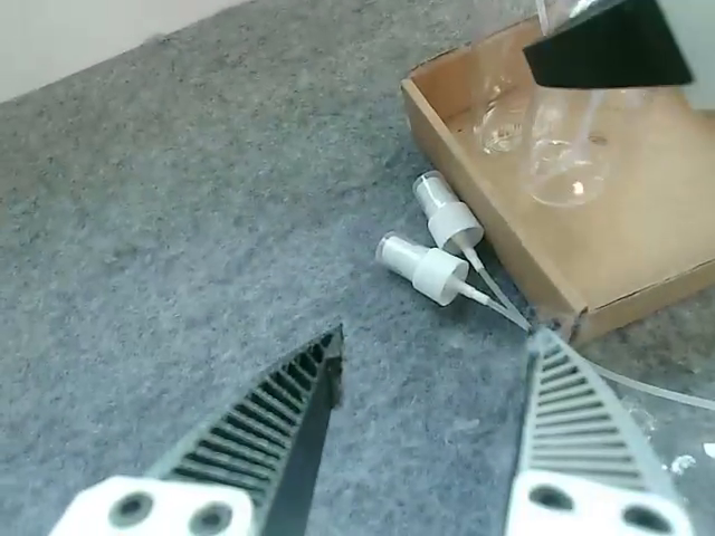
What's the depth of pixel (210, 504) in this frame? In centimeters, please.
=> It's about 7.5 centimetres away.
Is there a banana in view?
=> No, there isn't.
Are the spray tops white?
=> Yes, the spray tops are white with clear covers.
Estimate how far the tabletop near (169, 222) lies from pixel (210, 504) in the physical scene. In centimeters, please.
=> roughly 25.1 centimetres
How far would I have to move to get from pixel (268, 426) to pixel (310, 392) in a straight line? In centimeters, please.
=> That's roughly 1.4 centimetres.
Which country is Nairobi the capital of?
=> Nairobi is the capital of Kenya.
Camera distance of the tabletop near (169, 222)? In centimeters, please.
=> It's roughly 30.1 centimetres from the lens.
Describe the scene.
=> A gripper's two ribbed fingers reach over a mottled grey surface. Two white spray tops with thin tubes lie beside a shallow brown box holding clear containers. Another dark, pointed object pokes in at the upper right.
